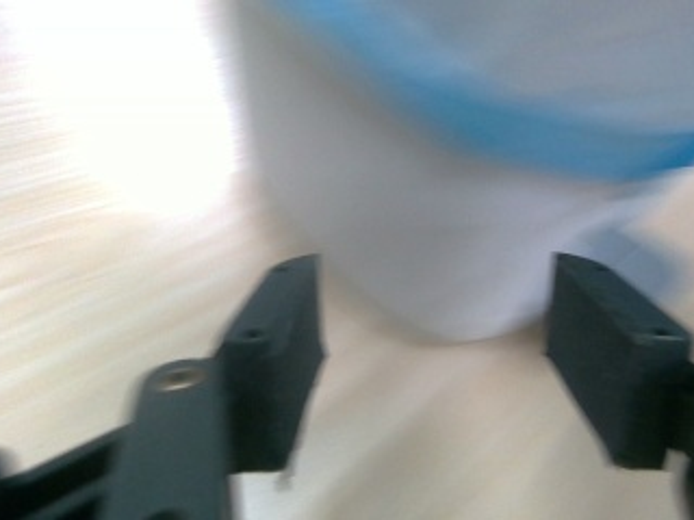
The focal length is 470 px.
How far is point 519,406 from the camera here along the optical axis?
0.173m

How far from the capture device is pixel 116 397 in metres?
0.164

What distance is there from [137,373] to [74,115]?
0.551 ft

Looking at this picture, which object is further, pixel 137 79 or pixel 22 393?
pixel 137 79

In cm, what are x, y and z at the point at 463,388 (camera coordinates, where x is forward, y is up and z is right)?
(17.6, -4.9, 4.4)

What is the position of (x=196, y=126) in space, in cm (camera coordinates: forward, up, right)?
(27.0, 7.4, -8.3)

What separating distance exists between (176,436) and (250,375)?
0.051 ft

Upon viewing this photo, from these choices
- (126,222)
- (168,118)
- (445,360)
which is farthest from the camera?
(168,118)

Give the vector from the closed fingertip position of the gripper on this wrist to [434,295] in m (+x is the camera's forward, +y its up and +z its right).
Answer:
(0.062, -0.006, 0.013)

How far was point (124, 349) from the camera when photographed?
176 millimetres

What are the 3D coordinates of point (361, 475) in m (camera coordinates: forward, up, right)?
(0.152, -0.070, 0.005)

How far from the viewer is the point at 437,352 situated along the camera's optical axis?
185 mm

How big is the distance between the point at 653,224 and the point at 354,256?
0.624 feet

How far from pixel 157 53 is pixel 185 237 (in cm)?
17.3

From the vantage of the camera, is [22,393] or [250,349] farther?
[22,393]

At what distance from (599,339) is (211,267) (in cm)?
16.3

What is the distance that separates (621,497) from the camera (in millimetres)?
152

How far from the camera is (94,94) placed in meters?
0.281

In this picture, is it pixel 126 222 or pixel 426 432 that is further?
pixel 126 222

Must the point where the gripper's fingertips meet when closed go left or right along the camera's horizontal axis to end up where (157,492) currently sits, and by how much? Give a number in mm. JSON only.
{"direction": "left", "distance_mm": 40}

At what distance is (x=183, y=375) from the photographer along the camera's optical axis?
7.0 centimetres

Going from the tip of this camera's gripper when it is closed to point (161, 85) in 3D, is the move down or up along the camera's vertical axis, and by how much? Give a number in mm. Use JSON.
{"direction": "up", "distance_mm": 113}

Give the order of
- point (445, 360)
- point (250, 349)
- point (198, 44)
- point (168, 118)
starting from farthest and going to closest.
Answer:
point (198, 44) → point (168, 118) → point (445, 360) → point (250, 349)

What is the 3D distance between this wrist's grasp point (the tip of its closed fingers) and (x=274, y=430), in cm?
5.3

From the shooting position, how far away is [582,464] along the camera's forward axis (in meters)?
0.159

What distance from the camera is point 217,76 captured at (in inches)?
12.13

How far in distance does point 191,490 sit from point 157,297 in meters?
0.153
